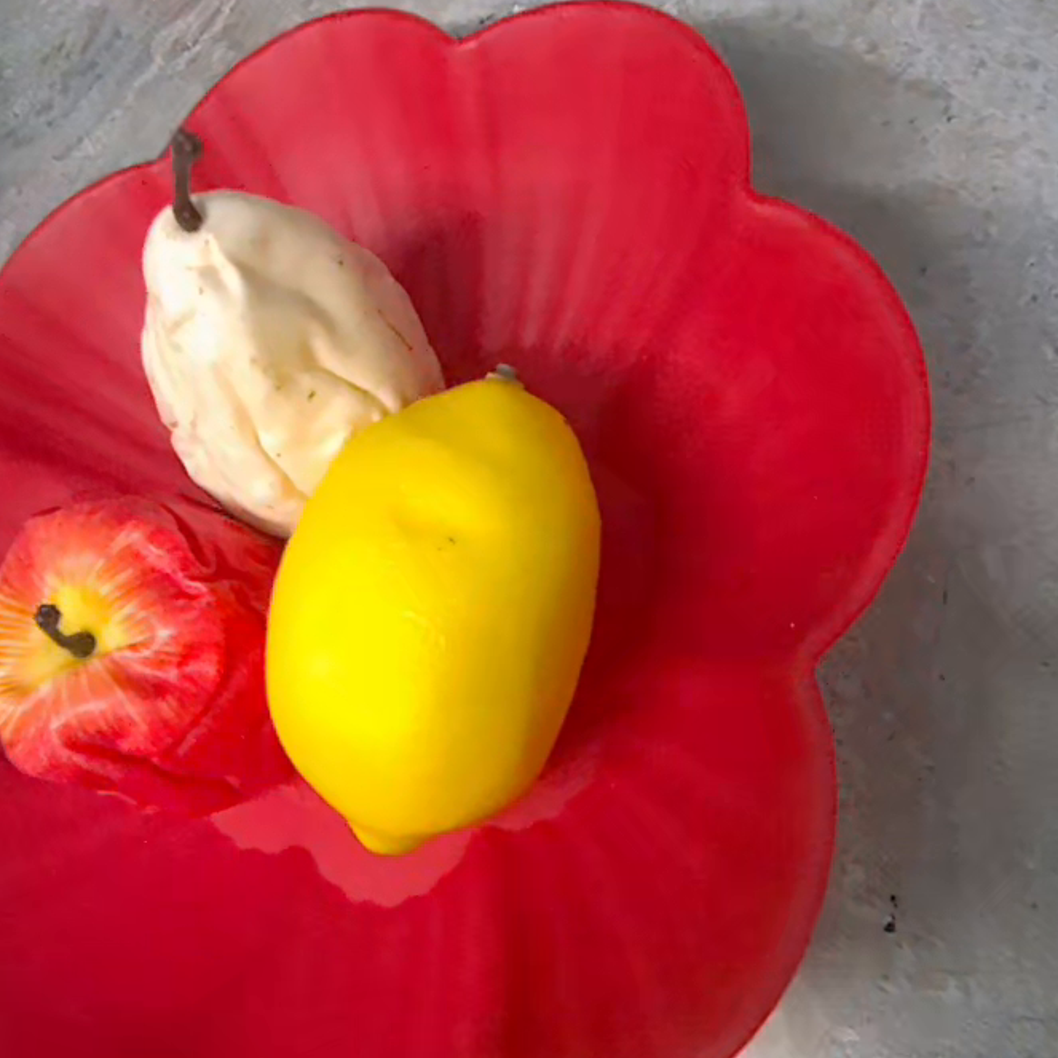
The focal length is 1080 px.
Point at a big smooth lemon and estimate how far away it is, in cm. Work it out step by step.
Pixel: (430, 608)
Opposite edges: (282, 565), (584, 652)
Span in the image = √((584 - 282)² + (652 - 565)²) = 314 px
Actual span ≈ 6.0 cm
Distance from the camera = focal length · actual span / span in the image = 1080 · 6.0 / 314 = 20.6 cm
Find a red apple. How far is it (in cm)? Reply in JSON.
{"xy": [102, 648], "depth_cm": 22.0}
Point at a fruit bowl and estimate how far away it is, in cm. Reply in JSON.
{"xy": [358, 1039], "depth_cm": 21.2}
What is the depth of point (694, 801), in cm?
19.8
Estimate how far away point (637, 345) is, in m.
0.251
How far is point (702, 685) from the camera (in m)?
0.211
